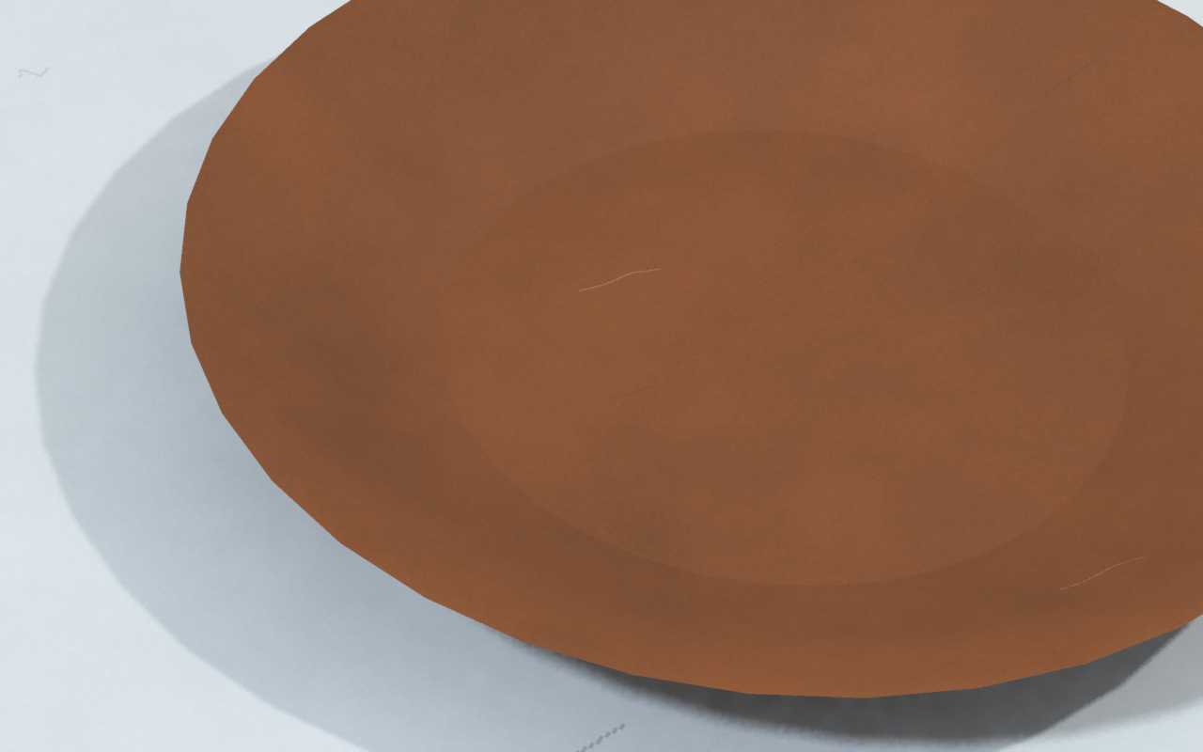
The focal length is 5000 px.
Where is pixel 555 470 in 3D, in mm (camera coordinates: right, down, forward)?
(-8, 16, 855)

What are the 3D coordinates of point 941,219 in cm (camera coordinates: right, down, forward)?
(6.2, -2.9, 91.0)

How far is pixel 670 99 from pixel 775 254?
44 mm

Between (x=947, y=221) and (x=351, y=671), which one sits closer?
(x=351, y=671)

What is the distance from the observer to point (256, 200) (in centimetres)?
88.0

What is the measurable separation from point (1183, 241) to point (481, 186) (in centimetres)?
12.7

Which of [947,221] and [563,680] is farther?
[947,221]

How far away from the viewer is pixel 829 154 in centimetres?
92.3

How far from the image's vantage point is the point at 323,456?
0.834 m

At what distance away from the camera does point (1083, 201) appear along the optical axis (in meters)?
0.911

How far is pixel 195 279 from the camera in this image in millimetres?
858

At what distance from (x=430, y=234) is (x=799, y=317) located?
0.068 meters

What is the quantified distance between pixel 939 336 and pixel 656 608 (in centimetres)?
9.4

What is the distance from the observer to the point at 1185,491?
84.8 centimetres

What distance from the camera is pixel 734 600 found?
829 millimetres

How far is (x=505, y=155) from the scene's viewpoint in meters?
0.913

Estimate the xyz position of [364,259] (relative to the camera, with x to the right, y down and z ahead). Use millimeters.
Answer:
(-42, -21, 885)

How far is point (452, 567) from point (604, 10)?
157mm

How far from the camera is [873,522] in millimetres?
849

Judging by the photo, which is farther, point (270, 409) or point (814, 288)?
point (814, 288)

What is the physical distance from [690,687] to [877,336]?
0.091m
